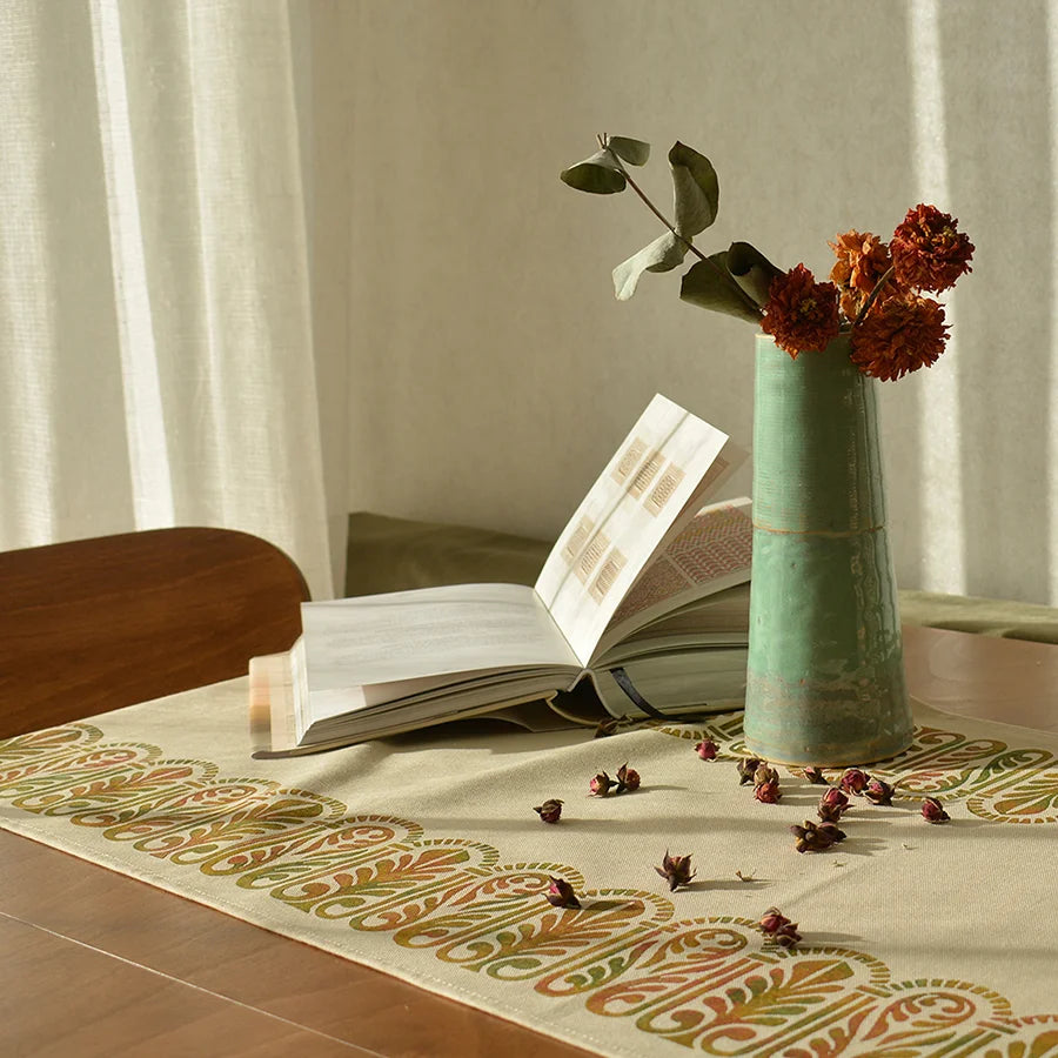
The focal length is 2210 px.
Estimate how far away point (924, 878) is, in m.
0.935
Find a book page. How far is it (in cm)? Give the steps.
Pixel: (423, 638)
Edge pixels: (306, 655), (553, 622)
Size in the image = √((553 − 306)² + (655 − 622)²) = 249 px
Physical size ≈ 13.6 cm
Distance = focal length × physical size / size in the image = 2210 × 13.6 / 249 = 120.7 cm
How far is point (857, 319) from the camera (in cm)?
105.4
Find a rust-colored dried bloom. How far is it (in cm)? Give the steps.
Pixel: (899, 336)
Edge pixels: (852, 362), (943, 312)
Size in the image = √((943 − 852)² + (362 − 312)²) = 104 px
Physical size ≈ 4.9 cm
Distance = focal length × physical size / size in the image = 2210 × 4.9 / 104 = 104.1 cm
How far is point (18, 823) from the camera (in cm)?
103.8
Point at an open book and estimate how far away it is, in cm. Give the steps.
Pixel: (550, 631)
Edge pixels: (254, 730), (751, 533)
Size in the image = √((751 − 254)² + (730 − 533)²) = 535 px
Physical size ≈ 28.8 cm
Distance = focal length × physical size / size in the image = 2210 × 28.8 / 535 = 119.0 cm
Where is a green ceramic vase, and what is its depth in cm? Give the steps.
Pixel: (819, 568)
Edge pixels: (809, 353), (834, 765)
Size in the image = √((834 − 809)² + (765 − 353)²) = 413 px
Physical size ≈ 20.0 cm
Distance = focal length × physical size / size in the image = 2210 × 20.0 / 413 = 107.0 cm
